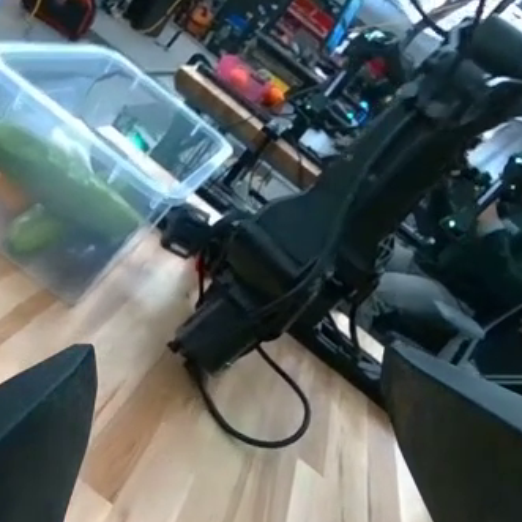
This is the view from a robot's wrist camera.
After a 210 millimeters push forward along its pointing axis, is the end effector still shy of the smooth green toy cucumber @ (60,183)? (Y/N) Y
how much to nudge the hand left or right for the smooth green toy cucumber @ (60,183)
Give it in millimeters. Should be 119 millimeters to the left.
